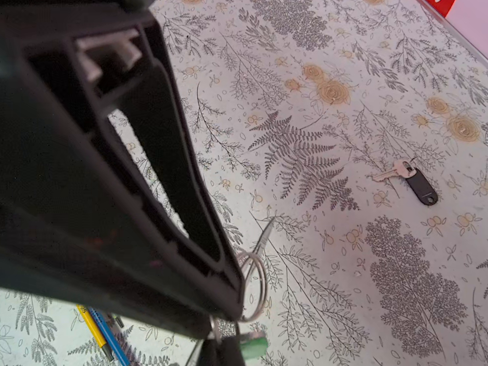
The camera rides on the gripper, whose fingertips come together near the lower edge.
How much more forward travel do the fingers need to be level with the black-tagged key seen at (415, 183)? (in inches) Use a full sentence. In the gripper's forward direction, the gap from the tips to the black-tagged key seen at (415, 183) measures 11 in.
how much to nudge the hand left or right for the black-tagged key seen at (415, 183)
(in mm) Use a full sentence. Lining my fingers up with the black-tagged key seen at (415, 183) takes a sideways move of 236 mm right.
